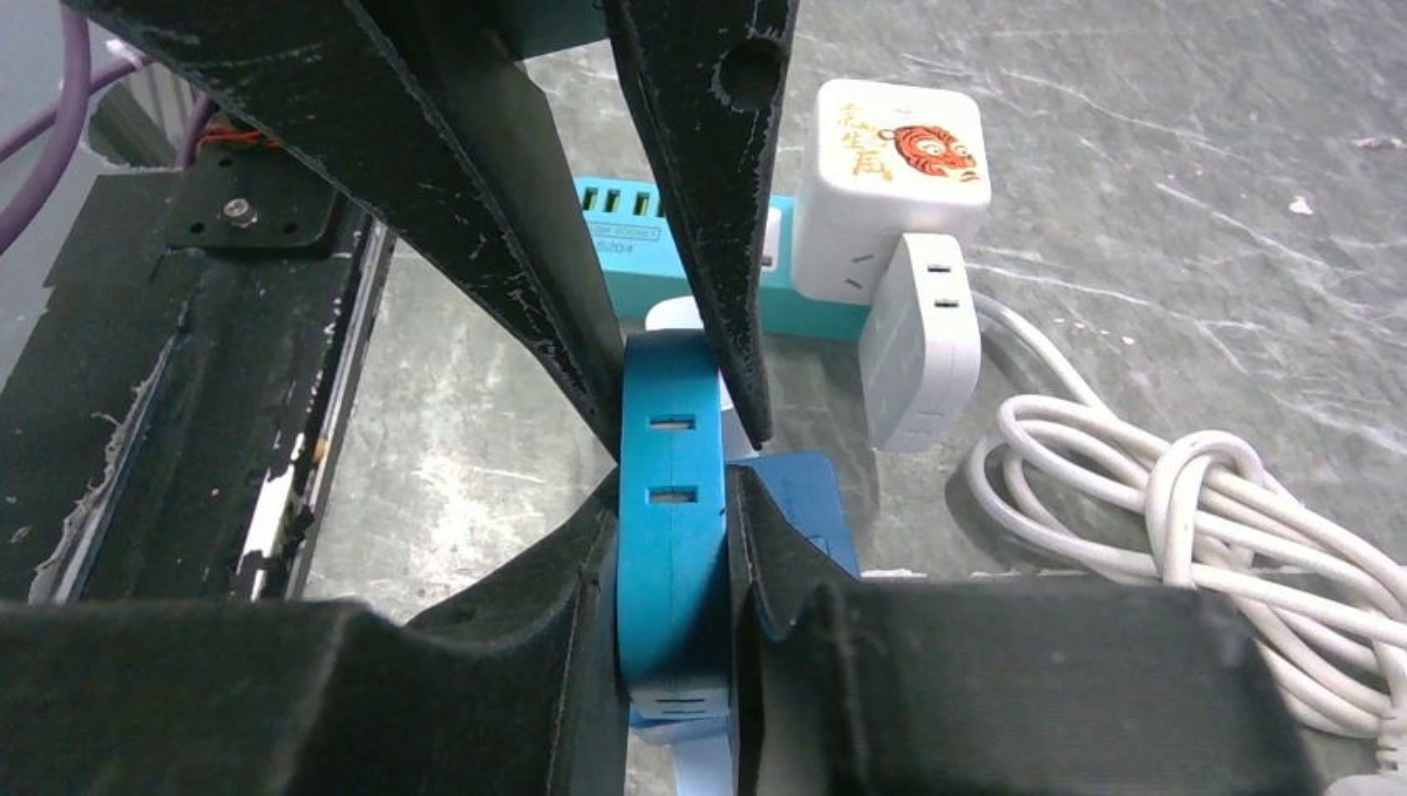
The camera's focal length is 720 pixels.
To separate the white cube socket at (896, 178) from the teal power strip by inserting the gripper between them, on which side of the white cube socket does it enter in the image, right or left?
Left
If this image had been mistakenly mirrored left-to-right, on which side of the white cube socket would the teal power strip appear, left or right?
Right
